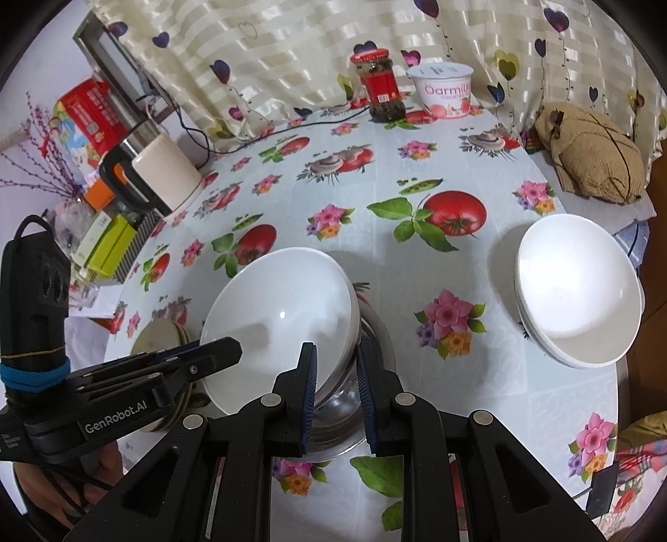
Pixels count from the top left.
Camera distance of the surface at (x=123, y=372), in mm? 127mm
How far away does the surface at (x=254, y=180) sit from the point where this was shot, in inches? 16.8in
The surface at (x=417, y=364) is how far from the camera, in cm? 18.2cm
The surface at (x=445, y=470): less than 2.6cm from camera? no
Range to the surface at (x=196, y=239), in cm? 40.0cm
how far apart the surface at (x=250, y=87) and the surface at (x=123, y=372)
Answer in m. 0.572m
